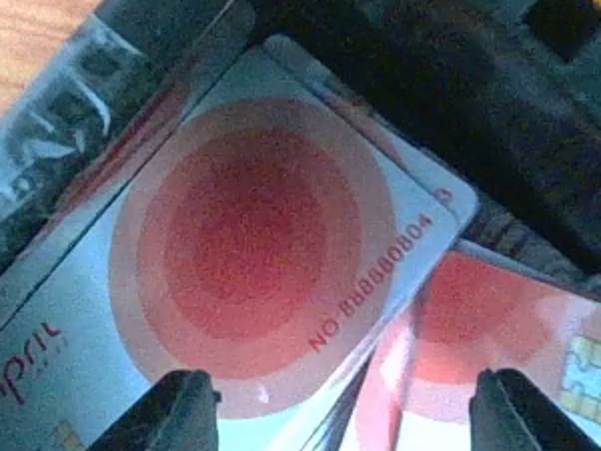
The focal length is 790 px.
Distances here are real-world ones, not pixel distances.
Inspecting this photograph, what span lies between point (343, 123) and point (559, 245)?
4.3cm

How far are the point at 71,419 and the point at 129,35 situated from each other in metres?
0.094

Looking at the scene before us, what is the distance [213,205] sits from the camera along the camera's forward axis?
0.141 m

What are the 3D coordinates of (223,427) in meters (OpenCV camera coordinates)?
(-0.013, 0.035, 0.142)

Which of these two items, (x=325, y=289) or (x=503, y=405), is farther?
(x=325, y=289)

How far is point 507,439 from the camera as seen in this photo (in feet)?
0.276

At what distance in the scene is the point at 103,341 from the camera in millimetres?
145

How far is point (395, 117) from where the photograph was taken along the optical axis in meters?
0.137

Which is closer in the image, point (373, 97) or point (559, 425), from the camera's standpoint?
point (559, 425)

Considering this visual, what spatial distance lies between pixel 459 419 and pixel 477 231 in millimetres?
32

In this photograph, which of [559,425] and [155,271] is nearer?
[559,425]

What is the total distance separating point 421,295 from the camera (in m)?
0.136

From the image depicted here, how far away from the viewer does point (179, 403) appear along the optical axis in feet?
0.286

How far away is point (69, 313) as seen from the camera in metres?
0.146

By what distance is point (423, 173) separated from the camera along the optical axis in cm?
13.6

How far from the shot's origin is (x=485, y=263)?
0.131 meters

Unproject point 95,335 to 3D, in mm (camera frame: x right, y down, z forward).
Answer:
(-37, 19, 145)

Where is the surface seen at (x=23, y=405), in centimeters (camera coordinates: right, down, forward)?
(-5.0, 3.2, 14.9)

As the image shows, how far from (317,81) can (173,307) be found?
48 millimetres

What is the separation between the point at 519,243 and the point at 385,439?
0.134ft

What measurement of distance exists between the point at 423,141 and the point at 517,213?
2.1 cm
